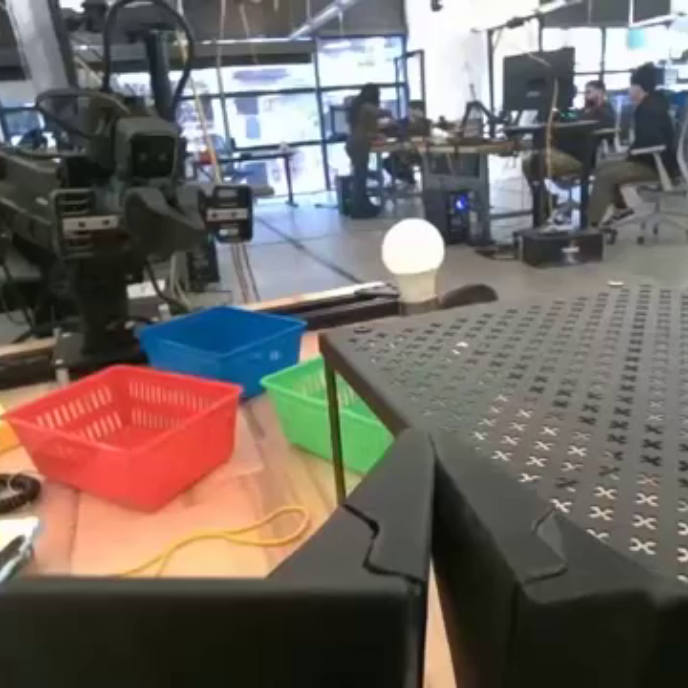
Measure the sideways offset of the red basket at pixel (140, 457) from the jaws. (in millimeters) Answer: left: 169
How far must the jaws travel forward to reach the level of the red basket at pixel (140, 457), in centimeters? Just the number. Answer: 26.3
